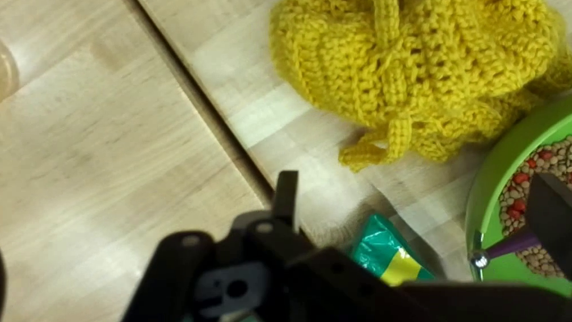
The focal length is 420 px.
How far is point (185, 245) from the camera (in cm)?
10.5
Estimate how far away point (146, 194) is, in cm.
32.1
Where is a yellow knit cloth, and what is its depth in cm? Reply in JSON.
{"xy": [425, 51], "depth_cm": 21.9}
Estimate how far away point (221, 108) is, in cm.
30.6
